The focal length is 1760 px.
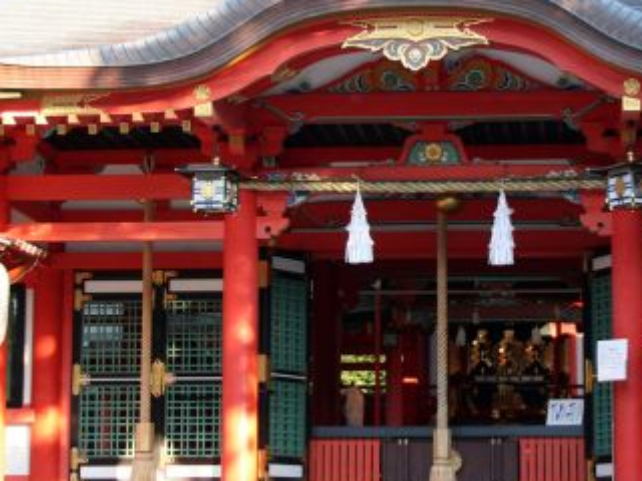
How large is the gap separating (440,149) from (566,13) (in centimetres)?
223

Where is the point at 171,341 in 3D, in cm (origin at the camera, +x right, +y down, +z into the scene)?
(-148, 101, 1761)

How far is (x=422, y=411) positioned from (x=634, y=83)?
8303 mm

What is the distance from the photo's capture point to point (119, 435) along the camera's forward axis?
17693mm

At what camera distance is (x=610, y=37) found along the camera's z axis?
46.6 ft

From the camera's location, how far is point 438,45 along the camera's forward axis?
48.3 ft

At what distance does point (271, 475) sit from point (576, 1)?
18.2ft

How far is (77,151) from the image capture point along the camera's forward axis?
17468mm

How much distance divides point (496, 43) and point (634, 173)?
1678 mm

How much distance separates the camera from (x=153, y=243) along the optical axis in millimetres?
17273

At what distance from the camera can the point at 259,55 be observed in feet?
48.7

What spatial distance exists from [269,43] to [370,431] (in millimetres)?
4463

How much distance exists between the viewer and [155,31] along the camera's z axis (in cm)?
1740

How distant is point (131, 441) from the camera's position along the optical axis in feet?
57.9

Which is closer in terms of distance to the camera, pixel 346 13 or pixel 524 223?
pixel 346 13

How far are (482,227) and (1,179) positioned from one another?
4785 mm

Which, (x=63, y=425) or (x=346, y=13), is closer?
(x=346, y=13)

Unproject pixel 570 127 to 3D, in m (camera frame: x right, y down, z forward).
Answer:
(2.33, -1.06, 16.29)

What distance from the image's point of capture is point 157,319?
57.7 ft

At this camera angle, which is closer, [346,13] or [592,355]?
[346,13]

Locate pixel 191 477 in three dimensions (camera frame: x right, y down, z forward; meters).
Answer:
(-1.26, 2.33, 17.33)
